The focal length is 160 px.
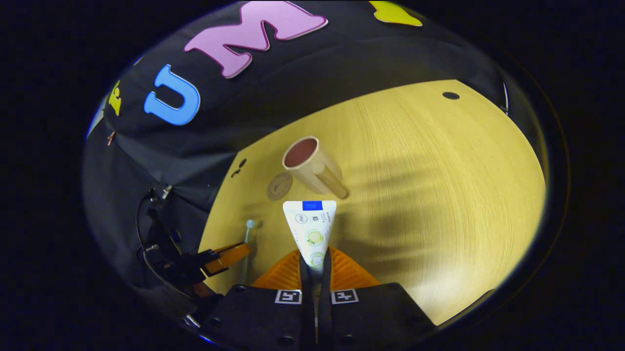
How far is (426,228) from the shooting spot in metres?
0.17

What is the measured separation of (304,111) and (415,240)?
1.854ft

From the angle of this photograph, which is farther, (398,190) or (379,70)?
(379,70)

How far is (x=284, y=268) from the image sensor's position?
0.322 feet

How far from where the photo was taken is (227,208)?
540 mm

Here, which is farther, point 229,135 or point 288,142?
point 229,135

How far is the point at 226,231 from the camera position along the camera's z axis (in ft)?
1.48

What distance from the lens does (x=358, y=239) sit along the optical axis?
8.76 inches

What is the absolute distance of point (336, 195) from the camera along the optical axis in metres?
0.30

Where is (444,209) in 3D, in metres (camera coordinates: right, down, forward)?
(0.191, 0.049, 0.166)

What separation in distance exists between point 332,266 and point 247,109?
618mm

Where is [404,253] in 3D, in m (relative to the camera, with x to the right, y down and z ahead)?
(0.126, 0.116, 0.169)

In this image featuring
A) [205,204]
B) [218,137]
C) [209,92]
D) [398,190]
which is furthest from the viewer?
[205,204]

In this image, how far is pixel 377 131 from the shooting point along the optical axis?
1.087 ft

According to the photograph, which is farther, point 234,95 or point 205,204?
point 205,204

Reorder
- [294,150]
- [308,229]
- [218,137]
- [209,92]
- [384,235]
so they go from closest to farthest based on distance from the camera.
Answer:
[308,229], [384,235], [294,150], [209,92], [218,137]

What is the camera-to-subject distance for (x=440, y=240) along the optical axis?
147mm

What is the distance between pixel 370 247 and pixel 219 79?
0.65 meters

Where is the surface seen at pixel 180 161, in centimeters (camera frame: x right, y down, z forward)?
(-82.8, -13.3, 72.0)

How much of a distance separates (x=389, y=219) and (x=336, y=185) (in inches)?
4.09

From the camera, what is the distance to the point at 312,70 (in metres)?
0.37

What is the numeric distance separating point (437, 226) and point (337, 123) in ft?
1.33

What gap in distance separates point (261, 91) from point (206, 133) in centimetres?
38.4
